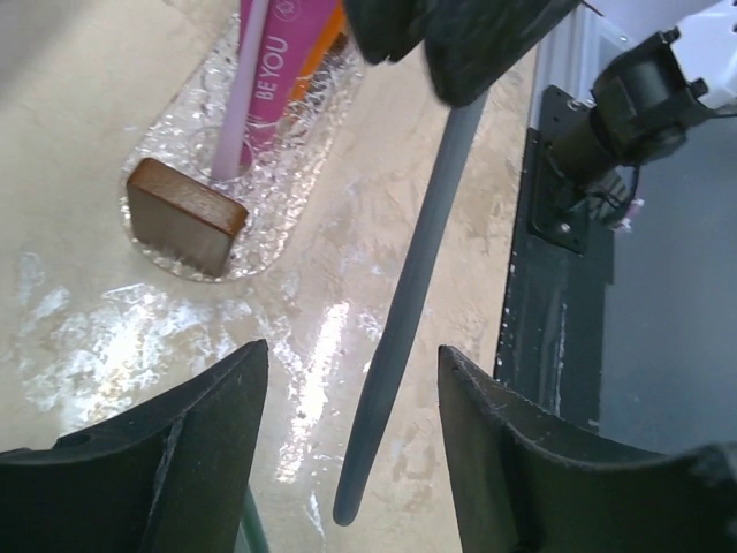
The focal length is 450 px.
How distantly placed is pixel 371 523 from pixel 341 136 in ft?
0.976

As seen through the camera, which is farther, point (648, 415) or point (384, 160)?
point (648, 415)

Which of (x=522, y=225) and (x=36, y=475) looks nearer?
(x=36, y=475)

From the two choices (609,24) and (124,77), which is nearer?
(124,77)

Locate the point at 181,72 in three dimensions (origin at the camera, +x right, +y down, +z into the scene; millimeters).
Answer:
(-147, -158, 337)

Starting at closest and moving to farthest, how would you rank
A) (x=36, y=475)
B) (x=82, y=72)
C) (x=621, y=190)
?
(x=36, y=475) < (x=82, y=72) < (x=621, y=190)

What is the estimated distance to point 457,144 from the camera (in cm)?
8.0

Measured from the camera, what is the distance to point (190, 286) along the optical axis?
0.295m

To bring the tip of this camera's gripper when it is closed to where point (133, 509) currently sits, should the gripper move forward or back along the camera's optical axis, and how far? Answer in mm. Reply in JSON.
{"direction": "back", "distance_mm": 86}

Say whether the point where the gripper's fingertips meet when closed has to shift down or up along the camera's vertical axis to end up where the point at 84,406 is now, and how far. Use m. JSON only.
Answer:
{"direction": "down", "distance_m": 0.047}

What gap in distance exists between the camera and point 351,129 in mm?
388

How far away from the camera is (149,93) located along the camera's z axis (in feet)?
1.054

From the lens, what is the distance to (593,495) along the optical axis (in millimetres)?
47

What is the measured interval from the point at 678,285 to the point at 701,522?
56.8 centimetres

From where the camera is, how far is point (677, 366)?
463mm

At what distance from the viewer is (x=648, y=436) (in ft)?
1.370

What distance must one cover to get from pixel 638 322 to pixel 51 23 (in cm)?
56.2

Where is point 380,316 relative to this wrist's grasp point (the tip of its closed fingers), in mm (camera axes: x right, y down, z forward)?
(12, 3, 198)

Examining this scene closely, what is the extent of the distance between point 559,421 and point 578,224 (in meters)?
0.421

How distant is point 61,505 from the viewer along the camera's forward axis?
0.049 m

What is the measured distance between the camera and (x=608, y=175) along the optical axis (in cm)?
46.8

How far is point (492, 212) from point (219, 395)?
372mm

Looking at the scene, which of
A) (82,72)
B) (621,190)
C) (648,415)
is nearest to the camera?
(82,72)

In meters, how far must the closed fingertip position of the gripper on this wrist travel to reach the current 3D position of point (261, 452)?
0.172

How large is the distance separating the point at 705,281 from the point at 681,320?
0.270 feet

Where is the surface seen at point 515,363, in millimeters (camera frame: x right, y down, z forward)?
(119, 71, 382)

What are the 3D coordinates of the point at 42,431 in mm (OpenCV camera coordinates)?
(-181, 82, 241)
